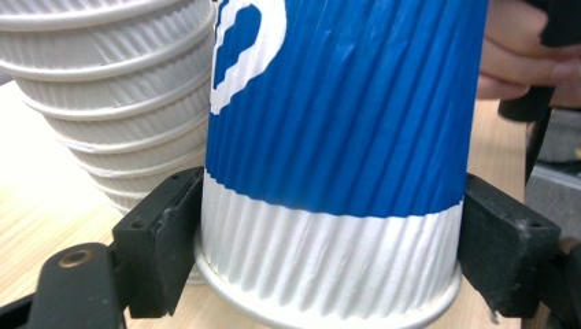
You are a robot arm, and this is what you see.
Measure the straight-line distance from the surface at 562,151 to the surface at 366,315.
58.1 inches.
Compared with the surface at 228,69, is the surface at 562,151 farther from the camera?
Yes.
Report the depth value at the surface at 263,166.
2.4 inches.
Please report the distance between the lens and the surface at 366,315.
2.5 inches.
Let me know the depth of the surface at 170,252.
2.8 inches.
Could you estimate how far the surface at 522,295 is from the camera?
2.3 inches.
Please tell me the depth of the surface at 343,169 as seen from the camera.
2.2 inches.
